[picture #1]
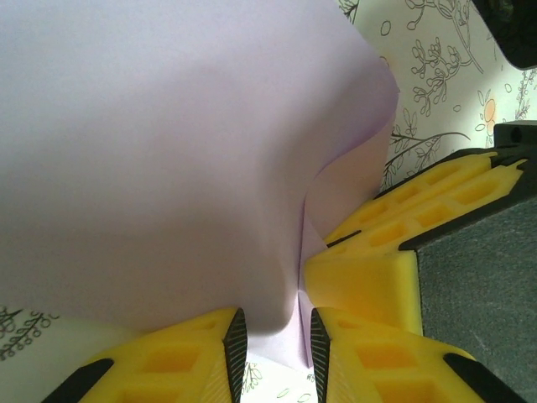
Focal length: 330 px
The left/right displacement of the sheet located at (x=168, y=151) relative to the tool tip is 2.6 cm to the left.
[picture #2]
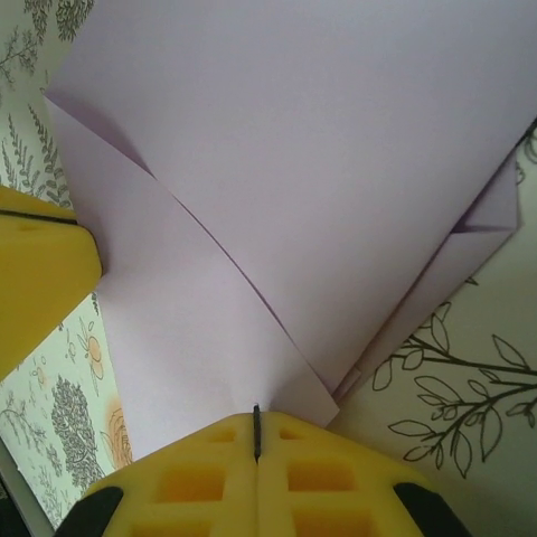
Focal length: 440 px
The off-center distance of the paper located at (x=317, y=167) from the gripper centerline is 1.1 cm to the right.
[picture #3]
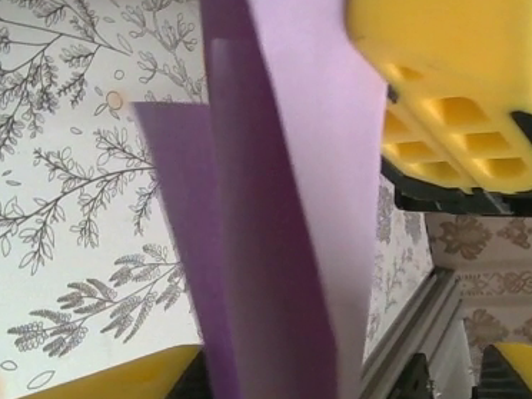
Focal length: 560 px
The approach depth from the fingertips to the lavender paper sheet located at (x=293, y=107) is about 0.6 cm.
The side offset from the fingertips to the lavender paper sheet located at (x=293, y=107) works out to 0.8 cm to the left.
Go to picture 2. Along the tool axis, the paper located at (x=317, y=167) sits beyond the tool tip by 1.2 cm.
